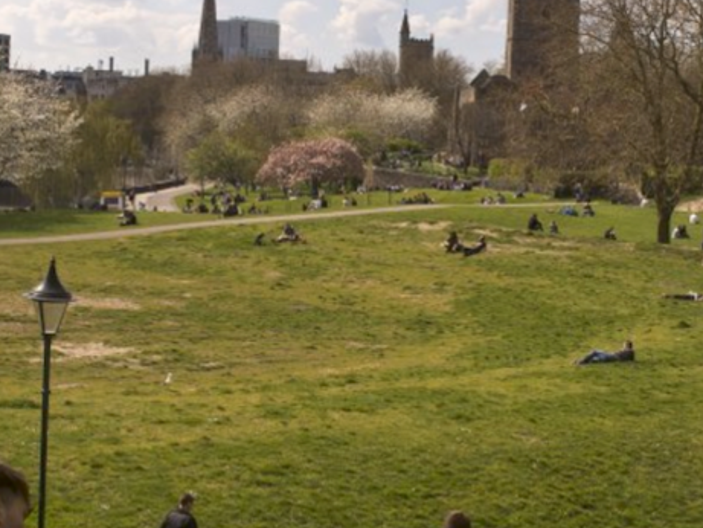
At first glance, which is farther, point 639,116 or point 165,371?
point 639,116

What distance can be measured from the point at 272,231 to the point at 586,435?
3023 cm

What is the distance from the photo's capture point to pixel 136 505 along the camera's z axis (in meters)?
19.0

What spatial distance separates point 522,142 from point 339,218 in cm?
1150

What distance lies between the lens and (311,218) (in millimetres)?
56435

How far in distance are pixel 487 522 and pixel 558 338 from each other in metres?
16.2

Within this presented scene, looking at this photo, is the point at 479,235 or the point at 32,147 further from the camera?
the point at 32,147

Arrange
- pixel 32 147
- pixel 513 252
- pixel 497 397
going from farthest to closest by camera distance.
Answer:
pixel 32 147 → pixel 513 252 → pixel 497 397

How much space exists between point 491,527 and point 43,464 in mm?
6574

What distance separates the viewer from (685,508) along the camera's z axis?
20671mm

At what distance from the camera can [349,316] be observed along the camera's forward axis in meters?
38.6

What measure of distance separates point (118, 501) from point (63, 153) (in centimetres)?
5949

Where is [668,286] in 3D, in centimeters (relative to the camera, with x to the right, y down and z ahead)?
(927, 68, 4239)

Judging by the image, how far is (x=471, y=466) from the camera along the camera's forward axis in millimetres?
21417

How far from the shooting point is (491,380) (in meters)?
28.3

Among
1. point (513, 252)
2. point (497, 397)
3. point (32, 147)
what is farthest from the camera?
point (32, 147)

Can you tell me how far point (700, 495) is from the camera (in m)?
21.3

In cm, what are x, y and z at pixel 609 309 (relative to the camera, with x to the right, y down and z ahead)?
(692, 123, 3886)

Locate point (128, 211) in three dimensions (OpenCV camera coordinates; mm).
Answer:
(-9403, -2186, 60609)

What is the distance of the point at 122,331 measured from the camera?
35.3 meters

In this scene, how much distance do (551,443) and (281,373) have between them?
868cm

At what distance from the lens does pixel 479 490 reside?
20376 mm

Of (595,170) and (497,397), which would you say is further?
(595,170)
